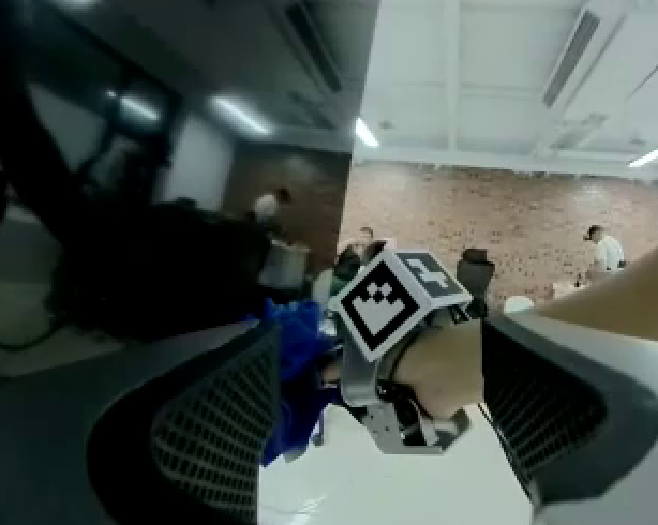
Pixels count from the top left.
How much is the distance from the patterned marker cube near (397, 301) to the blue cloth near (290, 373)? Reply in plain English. Close to 0.14m.
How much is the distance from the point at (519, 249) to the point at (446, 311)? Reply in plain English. Close to 4.51m.
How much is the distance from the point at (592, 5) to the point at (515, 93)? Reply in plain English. Close to 1.61m.
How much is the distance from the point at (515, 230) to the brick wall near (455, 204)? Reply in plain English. Close to 0.93m.
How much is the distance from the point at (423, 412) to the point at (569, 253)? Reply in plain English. Close to 4.73m.
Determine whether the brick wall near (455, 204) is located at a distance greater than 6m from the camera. nope
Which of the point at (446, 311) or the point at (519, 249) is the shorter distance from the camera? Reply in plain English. The point at (446, 311), by the look of it.
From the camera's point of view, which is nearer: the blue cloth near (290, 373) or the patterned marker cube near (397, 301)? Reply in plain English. That's the patterned marker cube.
